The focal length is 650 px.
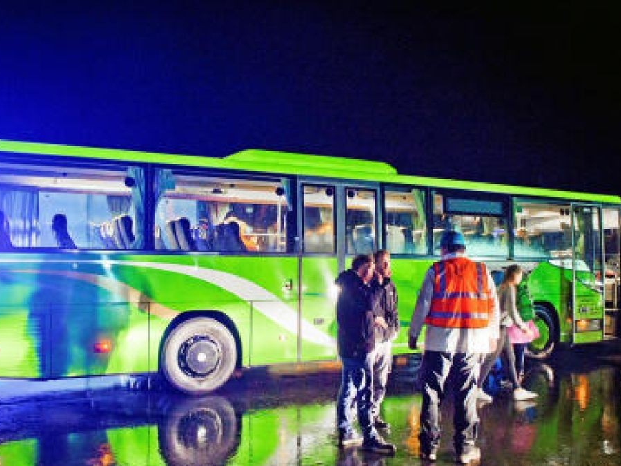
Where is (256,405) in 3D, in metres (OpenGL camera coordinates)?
(-0.72, -2.29, -8.59)

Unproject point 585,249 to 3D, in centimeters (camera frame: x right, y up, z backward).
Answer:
(567, -34, -1369)

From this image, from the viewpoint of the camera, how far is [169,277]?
8.98 m

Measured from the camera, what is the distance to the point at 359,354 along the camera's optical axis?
632 centimetres

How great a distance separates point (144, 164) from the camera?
29.5 ft

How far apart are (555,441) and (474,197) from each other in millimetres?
5789

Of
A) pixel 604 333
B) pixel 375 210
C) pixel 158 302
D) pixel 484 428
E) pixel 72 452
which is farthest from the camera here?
pixel 604 333

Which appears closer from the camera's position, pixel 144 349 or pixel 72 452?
pixel 72 452

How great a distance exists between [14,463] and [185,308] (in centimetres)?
352

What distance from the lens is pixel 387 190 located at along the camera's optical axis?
11.0 meters

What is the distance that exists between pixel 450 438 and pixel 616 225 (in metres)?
9.16

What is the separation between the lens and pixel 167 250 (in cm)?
901

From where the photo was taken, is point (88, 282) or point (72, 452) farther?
point (88, 282)

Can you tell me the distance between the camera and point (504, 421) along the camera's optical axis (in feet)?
26.0

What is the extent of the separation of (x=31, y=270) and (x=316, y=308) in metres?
4.22

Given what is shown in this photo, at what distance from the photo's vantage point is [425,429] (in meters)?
6.14

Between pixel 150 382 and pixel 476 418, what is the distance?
554cm

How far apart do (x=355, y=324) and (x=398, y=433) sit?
1671 millimetres

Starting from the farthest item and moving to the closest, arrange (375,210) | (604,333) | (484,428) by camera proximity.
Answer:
(604,333) > (375,210) > (484,428)

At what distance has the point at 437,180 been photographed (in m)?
11.5

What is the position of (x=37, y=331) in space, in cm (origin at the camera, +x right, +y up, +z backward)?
(-344, -124, -807)

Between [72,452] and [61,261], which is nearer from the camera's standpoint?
[72,452]

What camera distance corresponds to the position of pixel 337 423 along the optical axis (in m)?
6.67
